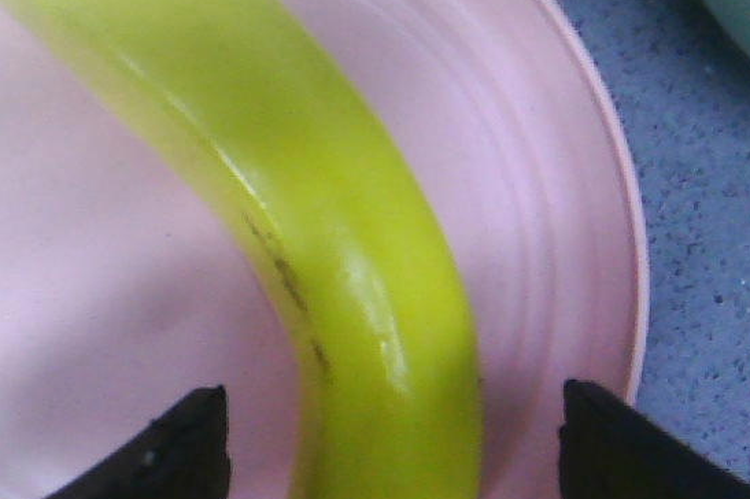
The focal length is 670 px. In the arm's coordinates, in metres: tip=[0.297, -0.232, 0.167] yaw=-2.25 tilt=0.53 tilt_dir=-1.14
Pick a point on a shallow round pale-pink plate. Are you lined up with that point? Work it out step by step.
Shallow round pale-pink plate: at (109, 299)
Where the gripper would land: (389, 463)
Error right in the picture: about -0.052 m
Error up in the picture: about 0.029 m
Picture right, in the arm's axes = (cos(yaw), sin(yaw)) = (cos(-2.25), sin(-2.25)) = (-0.628, -0.778)
Picture up, in the arm's axes = (-sin(yaw), cos(yaw)) = (0.778, -0.628)
Move = error right * picture right + error up * picture up = -0.052 * (-0.628, -0.778) + 0.029 * (0.778, -0.628) = (0.055, 0.022) m
Goal = tip + move = (0.297, -0.232) + (0.055, 0.022) = (0.352, -0.210) m
Distance to move = sqrt(0.055^2 + 0.022^2) = 0.059 m
Lined up (within 0.02 m)? 0.059 >= 0.02, so no
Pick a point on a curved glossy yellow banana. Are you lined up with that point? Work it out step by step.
Curved glossy yellow banana: at (194, 54)
Where the gripper would land: (389, 463)
Error right in the picture: about -0.036 m
Error up in the picture: about 0.066 m
Picture right, in the arm's axes = (cos(yaw), sin(yaw)) = (cos(-2.25), sin(-2.25)) = (-0.628, -0.778)
Picture up, in the arm's axes = (-sin(yaw), cos(yaw)) = (0.778, -0.628)
Move = error right * picture right + error up * picture up = -0.036 * (-0.628, -0.778) + 0.066 * (0.778, -0.628) = (0.074, -0.013) m
Goal = tip + move = (0.297, -0.232) + (0.074, -0.013) = (0.371, -0.245) m
Distance to move = sqrt(0.074^2 + (-0.013)^2) = 0.075 m
Lined up (within 0.02 m)? 0.075 >= 0.02, so no
